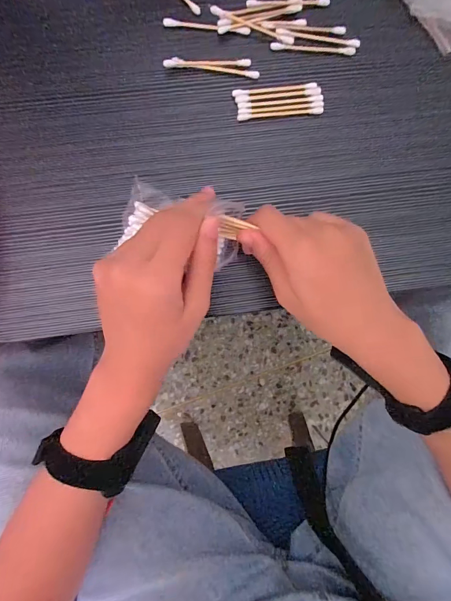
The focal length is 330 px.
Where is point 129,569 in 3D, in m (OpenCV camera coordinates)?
(-0.086, 0.240, 0.291)

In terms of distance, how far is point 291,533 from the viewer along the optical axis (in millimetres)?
395

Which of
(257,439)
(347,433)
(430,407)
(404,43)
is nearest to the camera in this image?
(430,407)

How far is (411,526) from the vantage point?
1.005 ft

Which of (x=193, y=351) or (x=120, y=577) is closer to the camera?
(x=120, y=577)

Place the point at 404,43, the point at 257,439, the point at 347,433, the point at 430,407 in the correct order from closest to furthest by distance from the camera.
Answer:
1. the point at 430,407
2. the point at 404,43
3. the point at 347,433
4. the point at 257,439

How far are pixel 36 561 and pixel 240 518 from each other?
227 millimetres

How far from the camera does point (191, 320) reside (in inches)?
8.28

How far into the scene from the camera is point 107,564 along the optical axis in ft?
0.938

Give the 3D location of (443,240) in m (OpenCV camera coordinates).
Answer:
(0.203, -0.056, 0.304)

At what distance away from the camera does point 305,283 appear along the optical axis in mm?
209

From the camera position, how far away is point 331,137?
1.071 ft

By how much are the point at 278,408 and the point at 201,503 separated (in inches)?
16.89

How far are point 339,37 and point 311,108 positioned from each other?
66 mm

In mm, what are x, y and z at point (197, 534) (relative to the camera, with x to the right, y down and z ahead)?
(-28, 235, 329)

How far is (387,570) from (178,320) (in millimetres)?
333

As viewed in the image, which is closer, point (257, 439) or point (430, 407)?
point (430, 407)

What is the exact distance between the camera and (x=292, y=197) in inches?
14.00

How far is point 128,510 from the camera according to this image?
30.3 centimetres

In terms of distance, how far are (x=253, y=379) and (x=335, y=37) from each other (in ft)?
2.041

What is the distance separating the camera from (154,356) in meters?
0.210

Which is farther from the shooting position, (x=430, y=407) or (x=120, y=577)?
(x=120, y=577)

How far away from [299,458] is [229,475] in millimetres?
96
